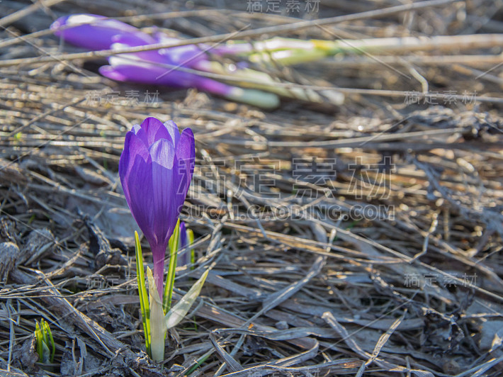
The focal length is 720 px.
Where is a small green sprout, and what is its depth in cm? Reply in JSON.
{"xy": [44, 342], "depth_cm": 29.5}
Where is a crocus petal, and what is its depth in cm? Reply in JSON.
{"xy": [164, 189], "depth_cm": 28.4}
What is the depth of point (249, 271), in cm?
36.3
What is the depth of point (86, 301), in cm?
31.8
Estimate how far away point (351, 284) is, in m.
0.365
